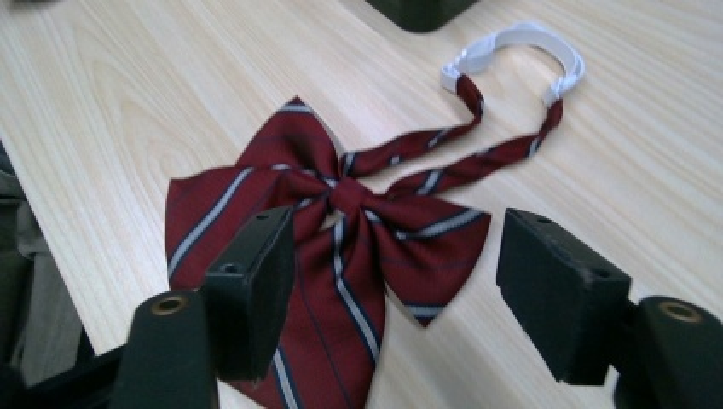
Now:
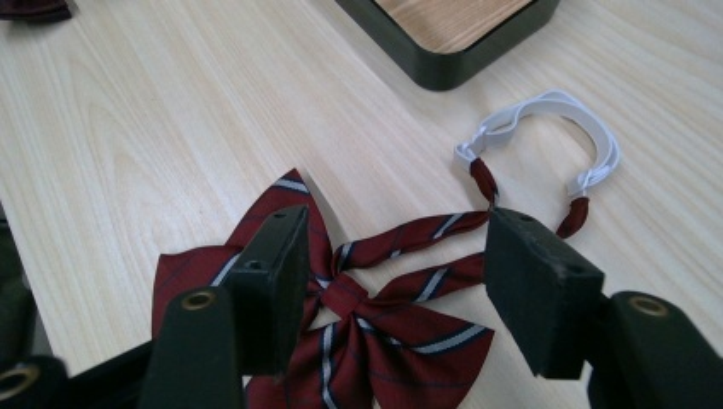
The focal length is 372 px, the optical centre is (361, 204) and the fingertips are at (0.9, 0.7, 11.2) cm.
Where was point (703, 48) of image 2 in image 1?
out of view
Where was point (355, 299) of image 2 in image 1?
[362, 194]
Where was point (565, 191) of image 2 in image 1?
[541, 103]
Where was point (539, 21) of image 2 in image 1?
out of view
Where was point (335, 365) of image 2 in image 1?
[346, 257]
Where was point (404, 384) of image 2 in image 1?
[413, 265]
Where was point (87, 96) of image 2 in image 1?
[92, 55]
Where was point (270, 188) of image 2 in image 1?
[275, 114]
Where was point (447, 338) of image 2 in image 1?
[450, 219]
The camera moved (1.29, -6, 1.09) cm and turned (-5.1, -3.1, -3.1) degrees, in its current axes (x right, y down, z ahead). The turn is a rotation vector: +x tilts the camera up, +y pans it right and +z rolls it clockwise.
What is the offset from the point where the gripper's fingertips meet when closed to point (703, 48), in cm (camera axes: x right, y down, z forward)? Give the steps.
Match in image 1: out of view, so can't triangulate
Estimated depth ≈ 19.5 cm
Right of the camera ≈ 18.1 cm
Down from the camera ≈ -8.2 cm
From the fingertips = (right, down, depth) − fingertips = (18.1, -8.2, 19.5) − (0.9, 0.7, 11.2) = (17.2, -8.9, 8.3) cm
Would closing now pinch that exact spot? no
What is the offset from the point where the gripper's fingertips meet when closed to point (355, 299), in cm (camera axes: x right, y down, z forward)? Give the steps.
Match in image 1: (362, 194)
Lens distortion: small
With the camera's turn undone = (362, 194) rotated by (5.1, 3.1, 3.1) degrees = (384, 161)
Disparity in y = 161 − 299 = -138 px
Pixels from centre = 161 − 204 = -43 px
Depth = (focal length × move down − pixels from centre × move ahead) / disparity = (372 × (-6) − (-43) × 1.09) / (-138) = (-2232 − (-46.87)) / (-138) = -2185.13 / (-138) = 15.8 cm
Right of the camera = (x − centre x) × depth / focal length = (355 − 361) × 15.8 / 372 = -0.3 cm
Down from the camera = (y − centre y) × depth / focal length = (299 − 204) × 15.8 / 372 = 4.0 cm
From the fingertips = (right, down, depth) − fingertips = (-0.3, 4.0, 15.8) − (0.9, 0.7, 11.2) = (-1.2, 3.3, 4.6) cm
Would closing now pinch that exact spot? no
